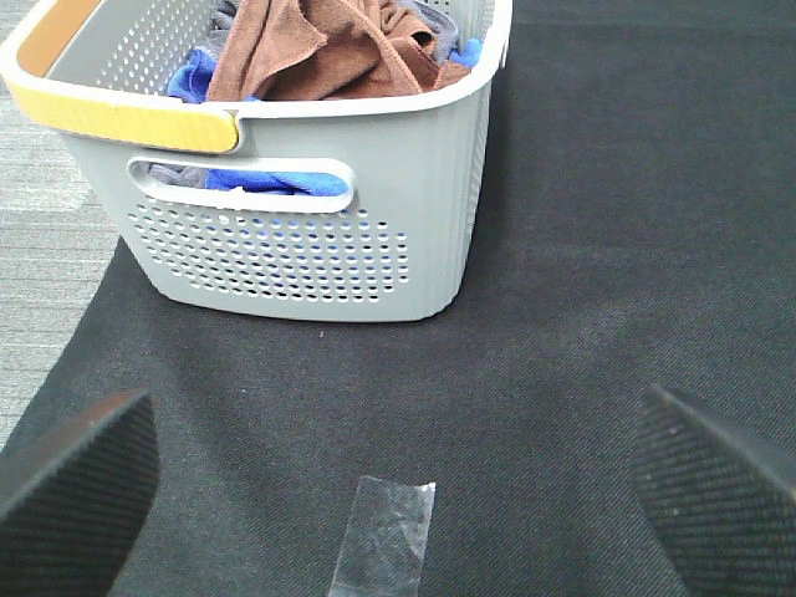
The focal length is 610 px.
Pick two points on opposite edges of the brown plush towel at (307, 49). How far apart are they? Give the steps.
Actual span ~ 18.2 cm
Edges: (221, 51), (437, 48)
Apparent span = sqrt((437 - 221)**2 + (51 - 48)**2) = 216 px
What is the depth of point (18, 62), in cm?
31.7
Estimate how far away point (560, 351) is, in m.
0.41
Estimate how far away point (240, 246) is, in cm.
36.7
